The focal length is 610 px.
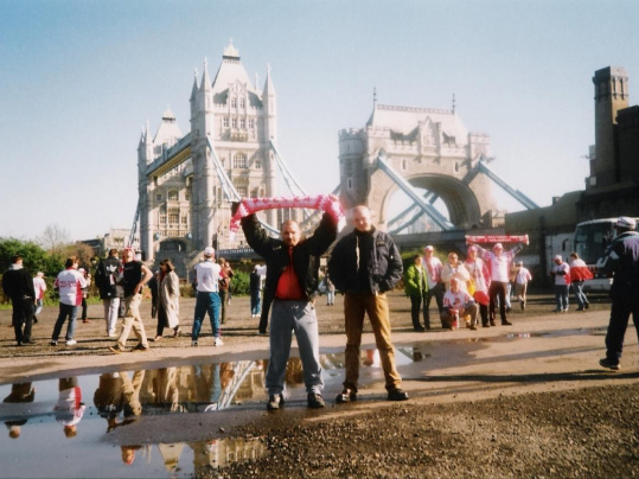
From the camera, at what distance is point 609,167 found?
42405 millimetres

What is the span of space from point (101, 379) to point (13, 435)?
2.32m

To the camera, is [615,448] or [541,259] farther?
[541,259]

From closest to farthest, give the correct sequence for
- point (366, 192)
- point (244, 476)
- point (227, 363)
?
point (244, 476), point (227, 363), point (366, 192)

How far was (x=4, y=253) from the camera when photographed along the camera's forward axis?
3175 centimetres

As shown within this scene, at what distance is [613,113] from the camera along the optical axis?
42.6 metres

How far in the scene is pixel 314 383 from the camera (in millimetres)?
5122

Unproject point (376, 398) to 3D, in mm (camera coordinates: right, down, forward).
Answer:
(490, 1371, 5276)

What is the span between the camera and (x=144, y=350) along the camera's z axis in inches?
366

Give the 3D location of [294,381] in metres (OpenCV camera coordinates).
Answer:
(-0.26, 1.48, 6.41)

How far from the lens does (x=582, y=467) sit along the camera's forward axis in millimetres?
3363

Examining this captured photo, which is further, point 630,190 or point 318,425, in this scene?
point 630,190

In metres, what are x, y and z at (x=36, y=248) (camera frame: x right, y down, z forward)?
(-14.79, 0.46, 32.25)

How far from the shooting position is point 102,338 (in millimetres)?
11607

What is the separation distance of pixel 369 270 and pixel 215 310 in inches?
191

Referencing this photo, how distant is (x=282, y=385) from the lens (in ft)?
16.9

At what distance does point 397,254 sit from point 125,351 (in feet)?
17.6

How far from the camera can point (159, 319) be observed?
11.2m

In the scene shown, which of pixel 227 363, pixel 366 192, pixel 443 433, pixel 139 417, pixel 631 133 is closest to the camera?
pixel 443 433

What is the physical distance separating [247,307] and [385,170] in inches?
1697

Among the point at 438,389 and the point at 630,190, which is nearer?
the point at 438,389

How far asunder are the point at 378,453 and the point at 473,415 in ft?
3.68

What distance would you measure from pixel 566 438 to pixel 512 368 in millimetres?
2815
